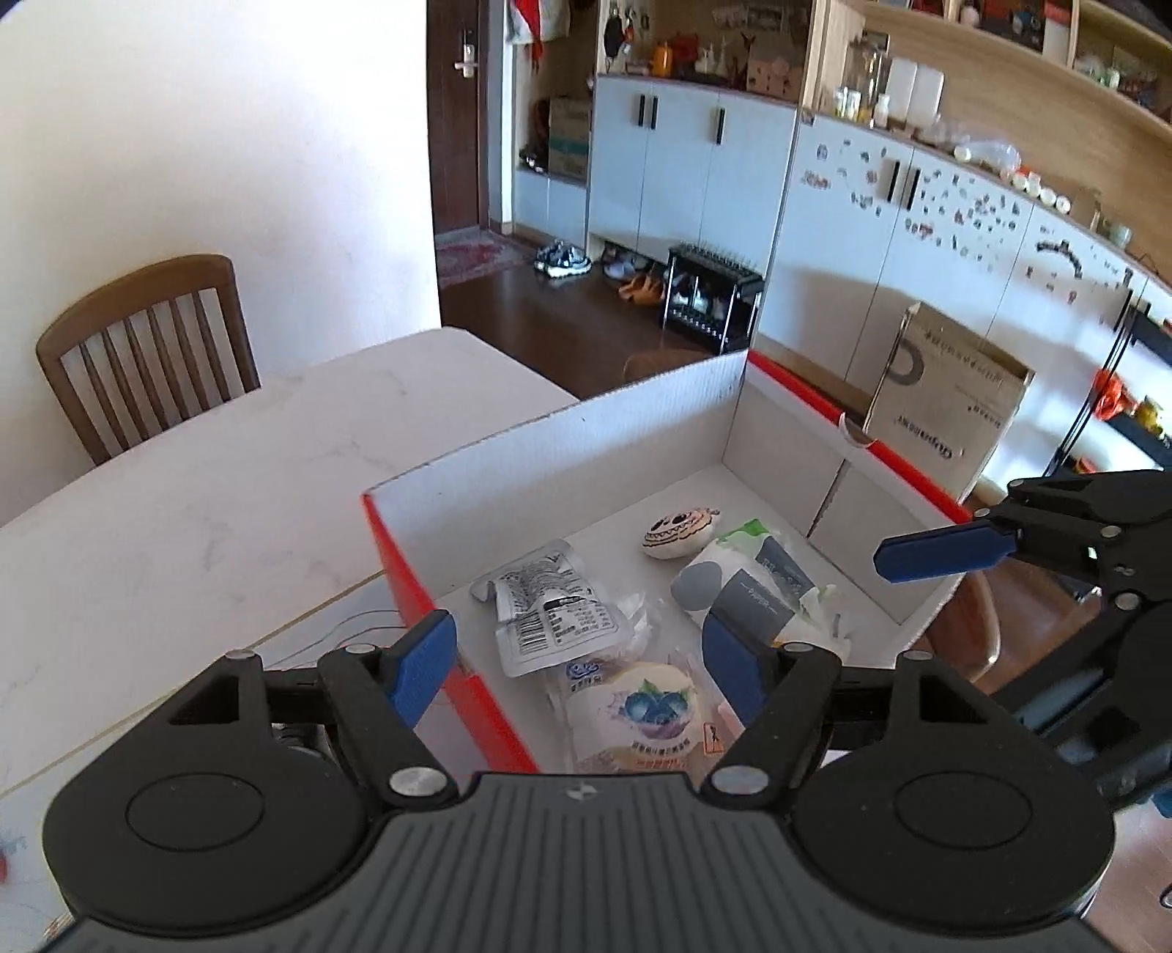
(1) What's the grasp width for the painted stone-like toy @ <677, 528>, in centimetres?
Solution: Maybe 2.9 centimetres.
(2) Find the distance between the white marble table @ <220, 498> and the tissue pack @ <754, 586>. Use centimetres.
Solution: Somewhere around 41.4 centimetres.
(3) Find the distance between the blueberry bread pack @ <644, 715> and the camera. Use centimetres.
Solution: 24.7 centimetres or so.
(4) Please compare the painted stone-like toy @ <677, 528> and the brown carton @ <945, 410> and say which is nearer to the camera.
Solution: The painted stone-like toy is closer.
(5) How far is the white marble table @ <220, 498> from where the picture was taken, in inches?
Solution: That's 15.3 inches.
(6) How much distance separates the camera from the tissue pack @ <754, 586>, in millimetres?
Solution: I'd say 299 millimetres.
